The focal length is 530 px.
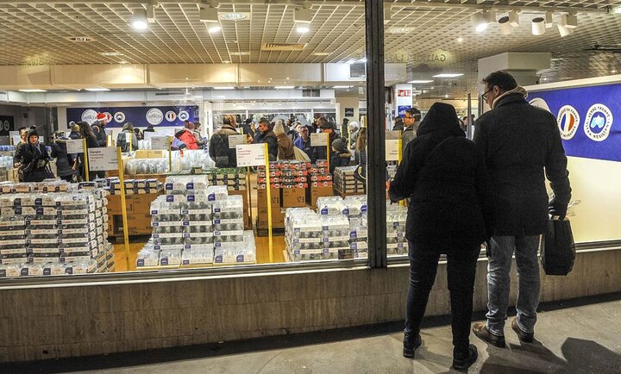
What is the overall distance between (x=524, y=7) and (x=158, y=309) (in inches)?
190

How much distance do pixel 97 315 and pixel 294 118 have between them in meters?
13.3

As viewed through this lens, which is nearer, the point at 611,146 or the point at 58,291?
the point at 58,291

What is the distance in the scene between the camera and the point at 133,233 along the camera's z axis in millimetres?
7320

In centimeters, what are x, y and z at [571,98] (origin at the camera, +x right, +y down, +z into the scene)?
(241, -82, 490)

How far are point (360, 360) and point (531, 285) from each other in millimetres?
1168

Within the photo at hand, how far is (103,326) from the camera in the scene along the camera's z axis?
11.2 ft

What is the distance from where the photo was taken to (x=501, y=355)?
329 centimetres

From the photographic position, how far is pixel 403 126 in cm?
888

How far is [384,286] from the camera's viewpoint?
3.74 metres

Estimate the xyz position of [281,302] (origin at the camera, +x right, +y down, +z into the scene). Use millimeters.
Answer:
(-197, 785, 3619)

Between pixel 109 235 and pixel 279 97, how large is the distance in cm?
894

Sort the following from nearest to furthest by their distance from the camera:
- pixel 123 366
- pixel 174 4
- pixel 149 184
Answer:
pixel 123 366 → pixel 174 4 → pixel 149 184

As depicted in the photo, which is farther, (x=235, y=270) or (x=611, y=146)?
(x=611, y=146)

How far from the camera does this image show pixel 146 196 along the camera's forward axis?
23.9 ft

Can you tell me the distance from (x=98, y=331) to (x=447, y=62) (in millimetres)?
8602

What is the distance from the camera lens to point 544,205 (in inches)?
126

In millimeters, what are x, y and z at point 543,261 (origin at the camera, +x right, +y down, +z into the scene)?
(1509, 483, 3434)

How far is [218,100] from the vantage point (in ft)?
51.5

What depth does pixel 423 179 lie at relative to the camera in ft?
9.76

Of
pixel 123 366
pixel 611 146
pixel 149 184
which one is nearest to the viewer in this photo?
pixel 123 366

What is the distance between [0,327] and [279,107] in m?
13.4

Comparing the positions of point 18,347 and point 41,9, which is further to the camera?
point 41,9
